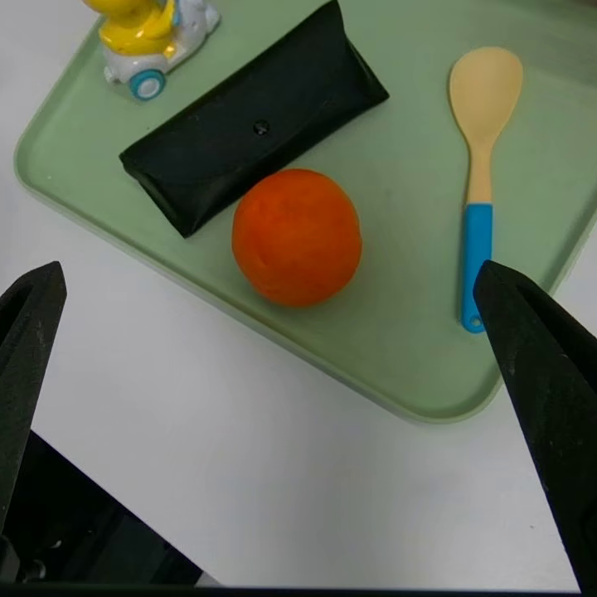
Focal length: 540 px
How far off is the orange from whoever took this picture?
a. 13 centimetres
b. 126 centimetres
c. 28 centimetres
d. 59 centimetres
c. 28 centimetres
I need the width of the orange.
a. 7 centimetres
b. 4 centimetres
c. 12 centimetres
d. 2 centimetres
a. 7 centimetres
The long black pouch is how far from the camera?
a. 34 centimetres
b. 69 centimetres
c. 16 centimetres
a. 34 centimetres
How far into the scene is the bare green tray, counting from the camera?
a. 32 centimetres
b. 15 centimetres
a. 32 centimetres
